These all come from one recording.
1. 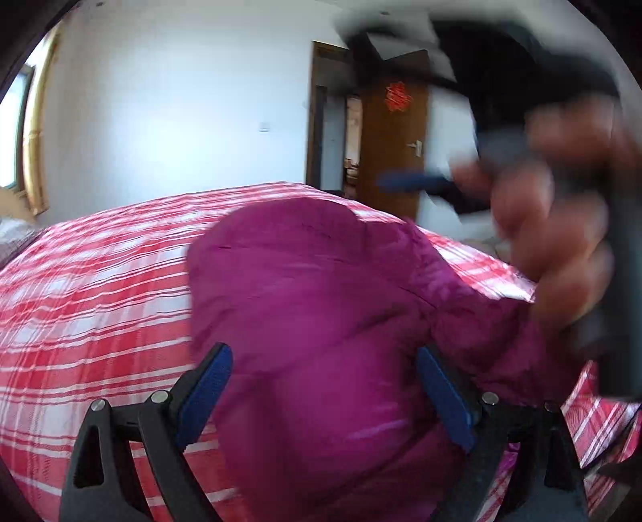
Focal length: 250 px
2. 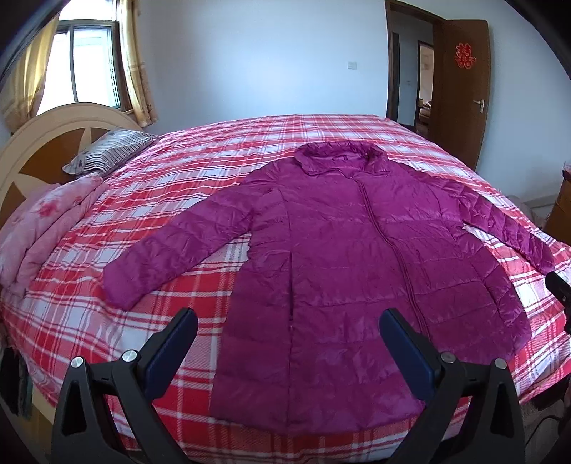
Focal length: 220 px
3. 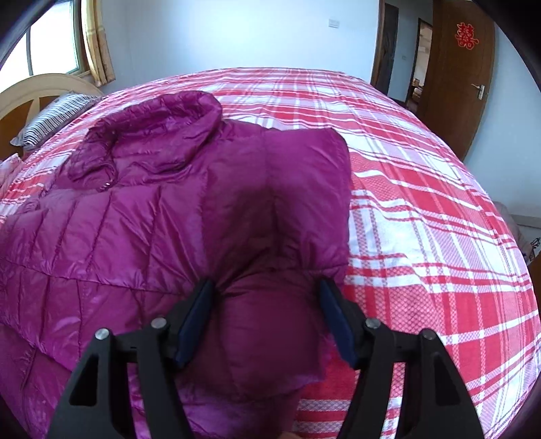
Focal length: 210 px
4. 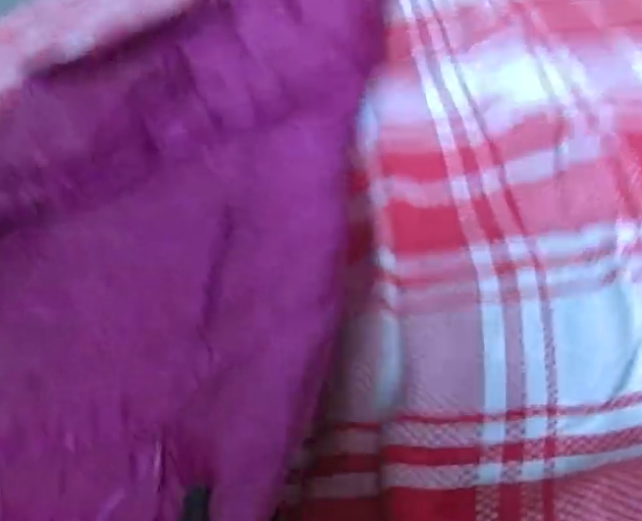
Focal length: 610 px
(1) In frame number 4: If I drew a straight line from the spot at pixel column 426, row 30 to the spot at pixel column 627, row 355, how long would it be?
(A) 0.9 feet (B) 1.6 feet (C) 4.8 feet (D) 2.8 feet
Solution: (A)
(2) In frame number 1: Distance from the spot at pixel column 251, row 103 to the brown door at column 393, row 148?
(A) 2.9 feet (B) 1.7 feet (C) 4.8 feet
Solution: (C)
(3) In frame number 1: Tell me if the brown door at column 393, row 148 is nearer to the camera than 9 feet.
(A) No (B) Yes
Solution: (B)
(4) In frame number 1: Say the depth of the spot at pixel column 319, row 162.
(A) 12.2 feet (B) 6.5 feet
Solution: (A)
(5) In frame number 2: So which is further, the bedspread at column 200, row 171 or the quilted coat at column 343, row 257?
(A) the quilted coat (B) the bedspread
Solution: (B)
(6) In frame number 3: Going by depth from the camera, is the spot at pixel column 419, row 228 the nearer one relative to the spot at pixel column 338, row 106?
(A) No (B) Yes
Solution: (B)
